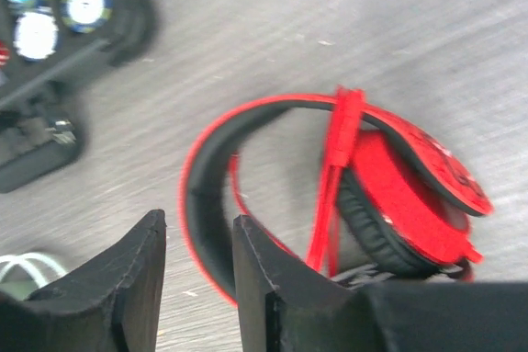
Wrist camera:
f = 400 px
The left/right gap between the gripper fingers and the ear cup near (384,245) measures nine centimetres right.
